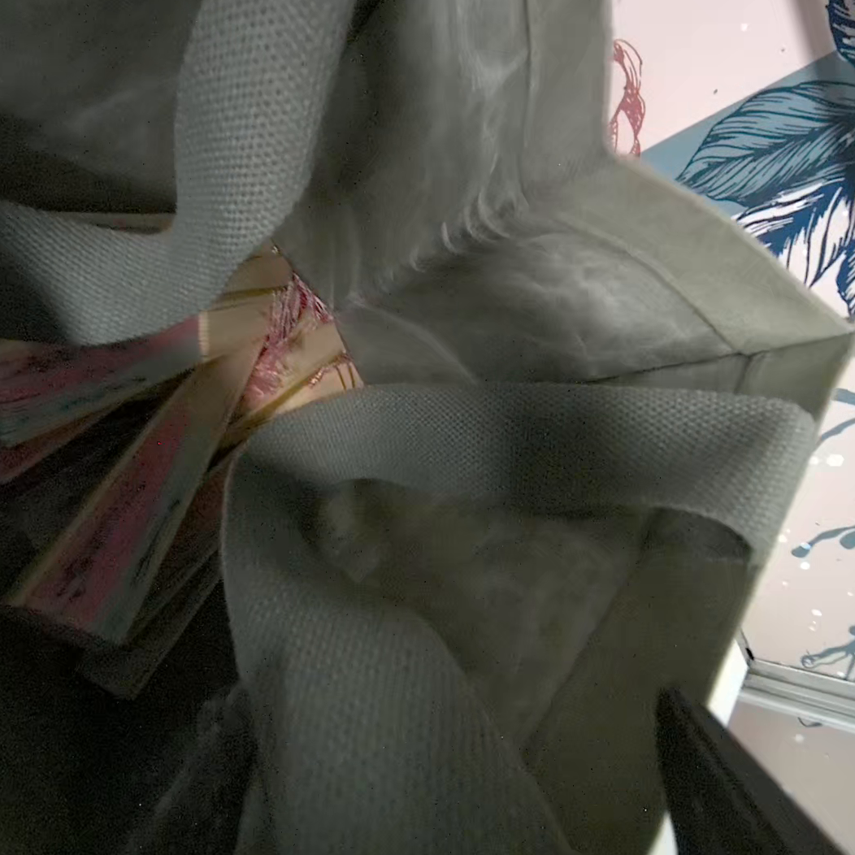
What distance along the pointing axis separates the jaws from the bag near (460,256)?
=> About 10.9 centimeters.
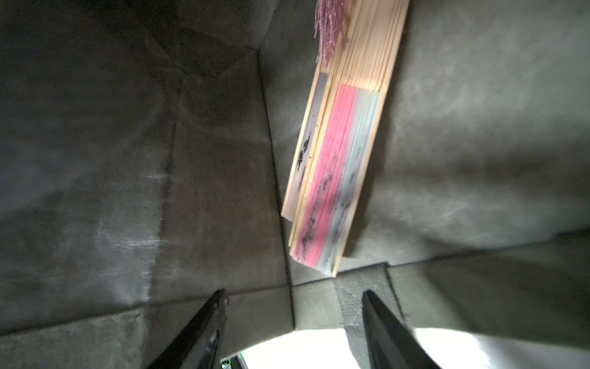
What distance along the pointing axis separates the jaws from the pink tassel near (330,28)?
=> About 10.5 centimeters.
